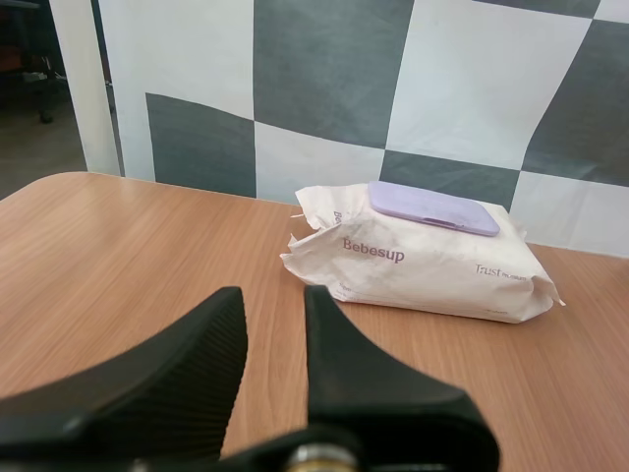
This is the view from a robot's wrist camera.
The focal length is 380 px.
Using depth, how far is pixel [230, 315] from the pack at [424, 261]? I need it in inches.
8.4 inches
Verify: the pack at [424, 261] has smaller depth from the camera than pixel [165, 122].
Yes
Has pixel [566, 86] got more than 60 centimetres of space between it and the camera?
No
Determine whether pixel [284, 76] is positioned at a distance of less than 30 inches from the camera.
Yes
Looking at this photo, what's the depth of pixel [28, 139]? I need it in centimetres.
216.1 centimetres
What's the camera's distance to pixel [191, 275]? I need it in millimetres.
334 millimetres
